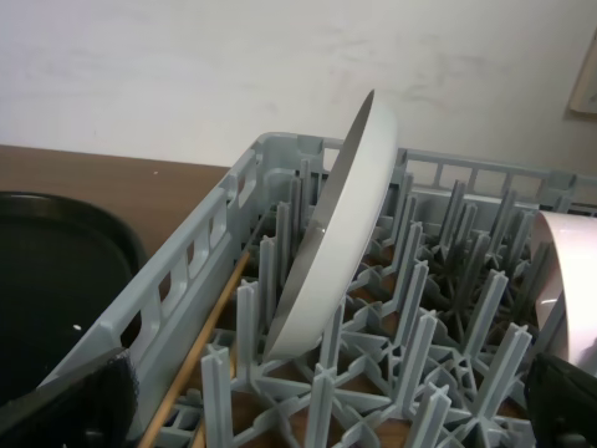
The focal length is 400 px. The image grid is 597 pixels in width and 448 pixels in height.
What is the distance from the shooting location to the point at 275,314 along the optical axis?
322mm

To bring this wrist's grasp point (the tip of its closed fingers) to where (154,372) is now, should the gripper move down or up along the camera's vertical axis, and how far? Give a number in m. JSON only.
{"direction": "down", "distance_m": 0.052}

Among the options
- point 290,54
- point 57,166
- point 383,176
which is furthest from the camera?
point 57,166

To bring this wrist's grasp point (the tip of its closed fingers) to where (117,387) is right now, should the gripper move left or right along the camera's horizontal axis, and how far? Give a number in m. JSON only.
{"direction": "left", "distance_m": 0.045}

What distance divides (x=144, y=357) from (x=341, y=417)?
0.127 metres

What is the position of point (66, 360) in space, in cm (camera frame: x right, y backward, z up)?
(-9.9, -18.0, -5.9)

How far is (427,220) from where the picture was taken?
471mm

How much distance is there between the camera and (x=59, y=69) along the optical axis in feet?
1.911

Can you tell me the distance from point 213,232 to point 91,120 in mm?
400

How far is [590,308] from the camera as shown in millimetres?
225

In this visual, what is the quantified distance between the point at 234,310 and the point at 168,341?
96mm

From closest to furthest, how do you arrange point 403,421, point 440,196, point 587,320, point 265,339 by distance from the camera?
point 587,320
point 403,421
point 265,339
point 440,196

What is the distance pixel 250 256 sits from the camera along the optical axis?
0.397 m

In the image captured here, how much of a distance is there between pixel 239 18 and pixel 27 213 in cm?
34.6

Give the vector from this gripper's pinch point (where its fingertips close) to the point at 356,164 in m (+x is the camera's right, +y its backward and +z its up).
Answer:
(0.021, -0.096, 0.063)

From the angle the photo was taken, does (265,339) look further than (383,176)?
Yes

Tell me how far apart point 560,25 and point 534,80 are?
71 mm

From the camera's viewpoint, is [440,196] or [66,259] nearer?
[66,259]

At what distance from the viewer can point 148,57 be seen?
22.23 inches

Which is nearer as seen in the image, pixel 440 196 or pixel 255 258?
pixel 255 258

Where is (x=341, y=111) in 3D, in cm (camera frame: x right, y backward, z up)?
(6.3, -57.6, 16.2)

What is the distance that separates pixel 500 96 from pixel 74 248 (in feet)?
1.845

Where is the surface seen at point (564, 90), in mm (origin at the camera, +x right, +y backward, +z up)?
(371, -534, 187)

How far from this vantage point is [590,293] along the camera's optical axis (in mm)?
226

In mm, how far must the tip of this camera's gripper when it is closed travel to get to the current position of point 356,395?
192

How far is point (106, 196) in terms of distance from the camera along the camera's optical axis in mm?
527

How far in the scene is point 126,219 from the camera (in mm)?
478
